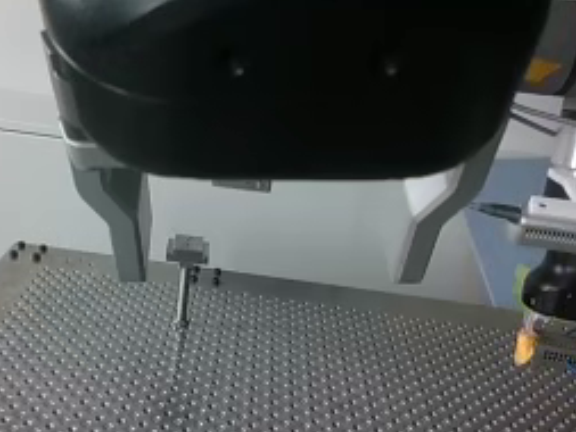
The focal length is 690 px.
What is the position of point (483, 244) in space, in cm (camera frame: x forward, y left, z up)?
(115.9, -31.5, -4.7)

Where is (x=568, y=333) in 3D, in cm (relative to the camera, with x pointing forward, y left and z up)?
(63.0, -24.2, -10.2)

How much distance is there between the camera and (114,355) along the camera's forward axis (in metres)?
0.714

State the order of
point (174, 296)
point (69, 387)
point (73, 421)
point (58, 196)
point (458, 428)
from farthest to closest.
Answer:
1. point (58, 196)
2. point (174, 296)
3. point (458, 428)
4. point (69, 387)
5. point (73, 421)

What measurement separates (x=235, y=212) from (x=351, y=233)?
9.34 inches

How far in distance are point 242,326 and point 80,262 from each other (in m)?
0.247

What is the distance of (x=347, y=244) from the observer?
1.418 metres

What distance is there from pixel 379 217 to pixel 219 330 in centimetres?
66.9

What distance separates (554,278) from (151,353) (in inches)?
15.71

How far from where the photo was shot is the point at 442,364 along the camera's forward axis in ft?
2.648

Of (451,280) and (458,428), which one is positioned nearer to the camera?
(458,428)

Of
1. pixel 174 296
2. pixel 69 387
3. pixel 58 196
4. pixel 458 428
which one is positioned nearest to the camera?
pixel 69 387

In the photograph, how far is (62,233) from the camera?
4.606ft

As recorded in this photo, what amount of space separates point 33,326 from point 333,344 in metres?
0.341

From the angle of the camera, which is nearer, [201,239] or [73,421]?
[73,421]

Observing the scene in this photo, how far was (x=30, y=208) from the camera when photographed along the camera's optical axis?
1381 millimetres

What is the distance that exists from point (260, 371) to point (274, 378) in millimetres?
17

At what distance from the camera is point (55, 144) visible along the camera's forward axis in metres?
1.332

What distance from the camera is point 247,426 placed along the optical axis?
2.106 ft

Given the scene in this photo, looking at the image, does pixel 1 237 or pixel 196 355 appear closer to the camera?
pixel 196 355

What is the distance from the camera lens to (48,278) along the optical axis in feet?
2.772

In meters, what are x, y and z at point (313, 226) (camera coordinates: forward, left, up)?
(1.405, -0.050, -0.021)

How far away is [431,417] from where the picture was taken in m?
0.708
